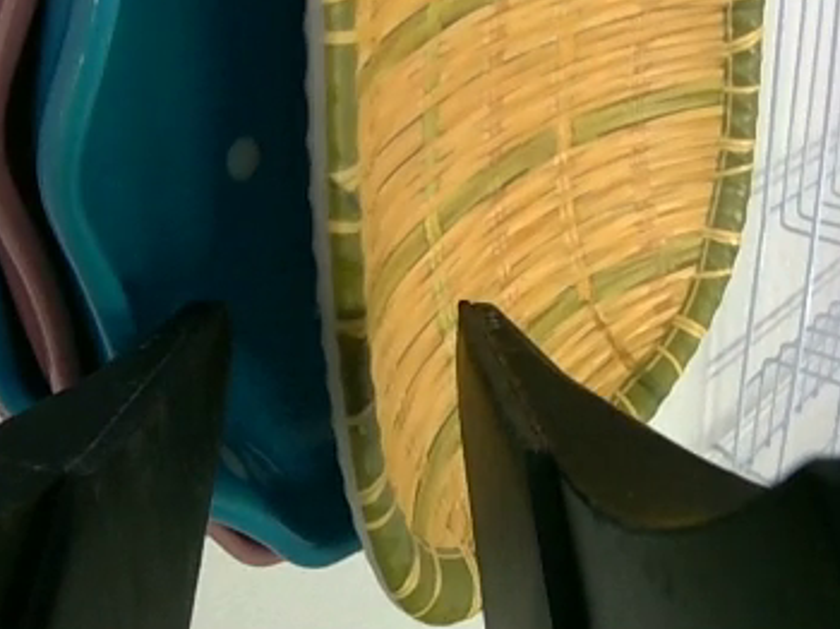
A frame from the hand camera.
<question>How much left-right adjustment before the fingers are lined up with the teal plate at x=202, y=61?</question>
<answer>Left: 2 centimeters.</answer>
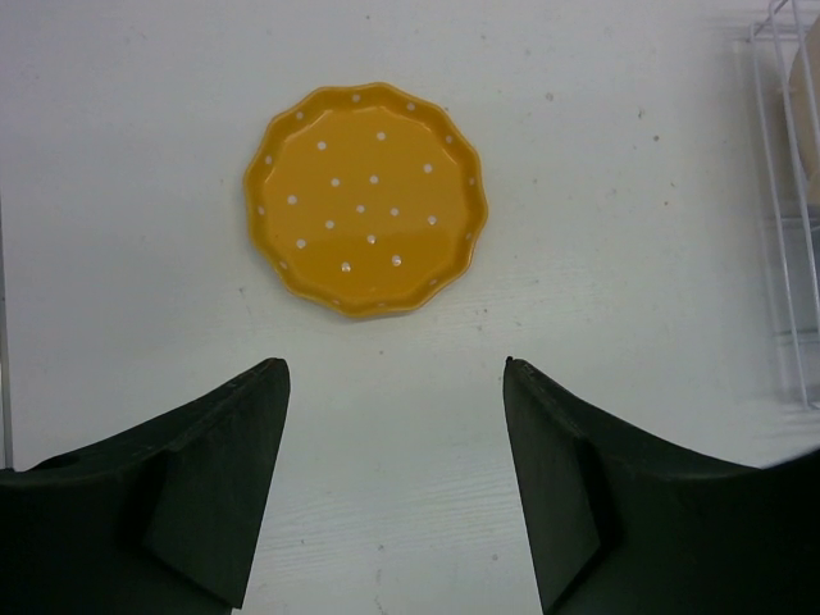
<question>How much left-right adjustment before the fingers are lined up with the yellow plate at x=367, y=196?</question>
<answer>Left: 3 centimeters.</answer>
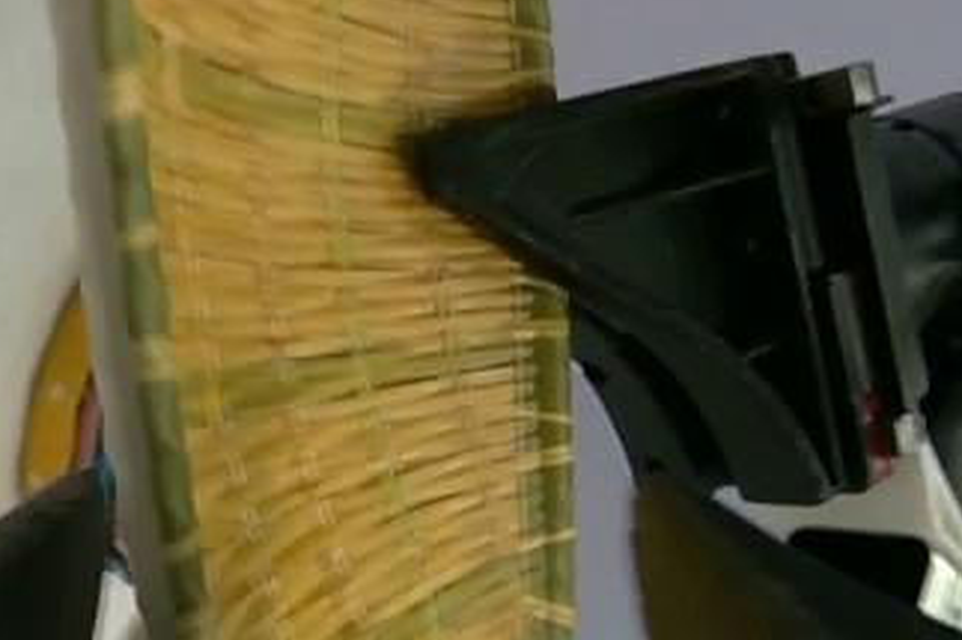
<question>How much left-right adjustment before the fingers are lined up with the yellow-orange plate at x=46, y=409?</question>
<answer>Left: 14 centimeters.</answer>
